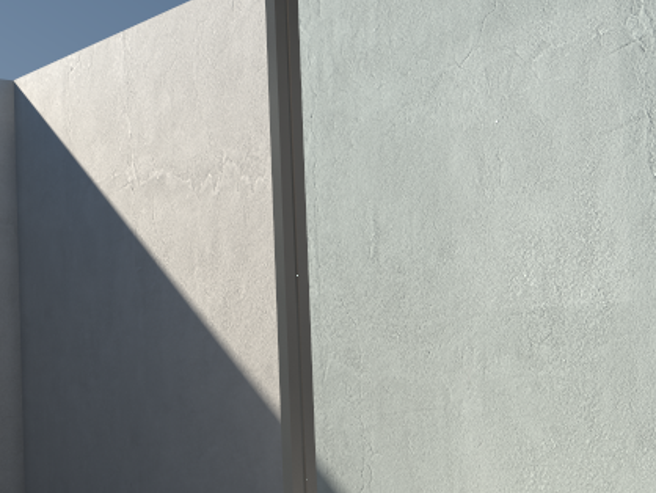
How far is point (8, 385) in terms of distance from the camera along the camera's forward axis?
797 centimetres

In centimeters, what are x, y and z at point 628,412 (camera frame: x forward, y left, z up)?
(235, -50, -28)

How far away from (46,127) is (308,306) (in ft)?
20.4

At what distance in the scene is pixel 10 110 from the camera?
8.19 meters

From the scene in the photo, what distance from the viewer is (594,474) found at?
7.48 ft

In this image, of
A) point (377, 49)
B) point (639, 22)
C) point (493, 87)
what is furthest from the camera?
point (639, 22)

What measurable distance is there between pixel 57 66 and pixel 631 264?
19.3ft

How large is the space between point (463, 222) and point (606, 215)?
338mm

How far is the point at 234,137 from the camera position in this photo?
254 inches

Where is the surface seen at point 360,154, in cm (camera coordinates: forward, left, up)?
(203, -5, 13)

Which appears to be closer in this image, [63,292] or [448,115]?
[448,115]

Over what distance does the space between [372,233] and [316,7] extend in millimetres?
333

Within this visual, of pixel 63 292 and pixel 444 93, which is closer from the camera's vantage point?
pixel 444 93

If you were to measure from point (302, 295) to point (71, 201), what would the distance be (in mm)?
5892

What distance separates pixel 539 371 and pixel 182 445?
4.66m

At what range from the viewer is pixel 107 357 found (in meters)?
7.28

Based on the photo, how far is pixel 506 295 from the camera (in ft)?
7.20

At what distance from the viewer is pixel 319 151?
6.50 feet

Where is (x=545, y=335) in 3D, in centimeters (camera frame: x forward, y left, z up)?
(224, -35, -14)

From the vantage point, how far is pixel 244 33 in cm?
643

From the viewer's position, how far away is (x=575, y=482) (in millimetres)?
2249

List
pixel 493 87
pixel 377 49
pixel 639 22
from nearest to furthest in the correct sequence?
pixel 377 49 → pixel 493 87 → pixel 639 22

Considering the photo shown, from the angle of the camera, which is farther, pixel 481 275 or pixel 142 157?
pixel 142 157
